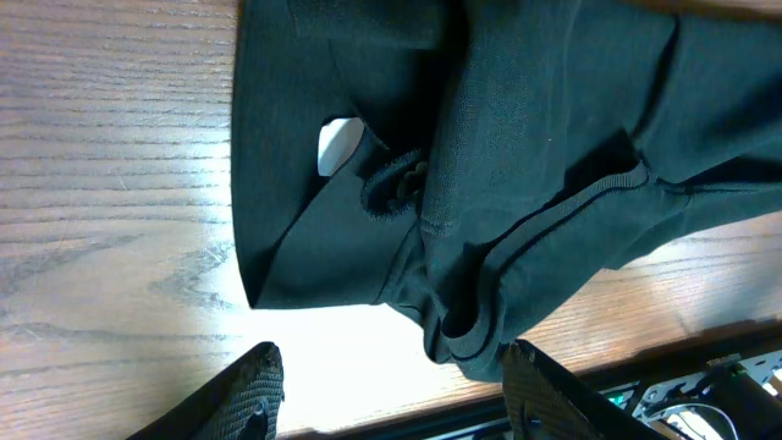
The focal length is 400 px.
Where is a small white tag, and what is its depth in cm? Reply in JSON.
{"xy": [340, 132], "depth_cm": 18.7}
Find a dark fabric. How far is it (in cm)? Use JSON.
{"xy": [571, 141], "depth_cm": 22.5}
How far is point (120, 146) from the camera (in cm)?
16.5
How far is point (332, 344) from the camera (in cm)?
26.1
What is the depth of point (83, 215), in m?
0.17
